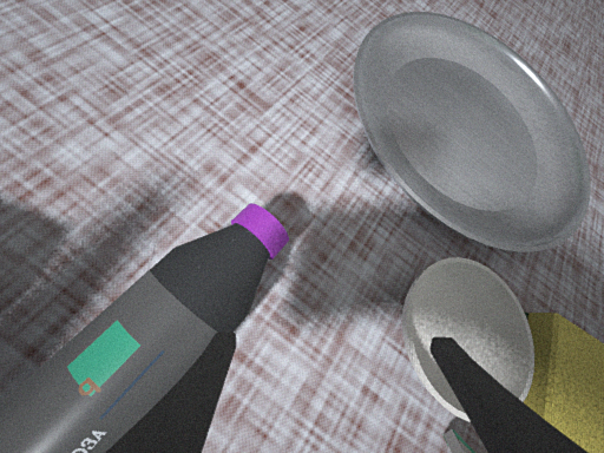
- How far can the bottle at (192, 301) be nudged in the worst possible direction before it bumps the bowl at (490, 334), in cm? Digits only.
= 7.8
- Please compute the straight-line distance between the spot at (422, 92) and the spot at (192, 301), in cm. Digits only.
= 26.3
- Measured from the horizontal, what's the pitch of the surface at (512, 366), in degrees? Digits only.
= 62
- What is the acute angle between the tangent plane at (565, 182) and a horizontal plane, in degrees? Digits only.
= 23
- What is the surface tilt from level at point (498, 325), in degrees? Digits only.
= 49
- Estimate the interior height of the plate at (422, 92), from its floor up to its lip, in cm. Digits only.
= 1.7
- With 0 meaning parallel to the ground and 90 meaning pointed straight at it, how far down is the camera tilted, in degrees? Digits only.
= 67
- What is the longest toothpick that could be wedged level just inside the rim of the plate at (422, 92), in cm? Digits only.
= 24.1
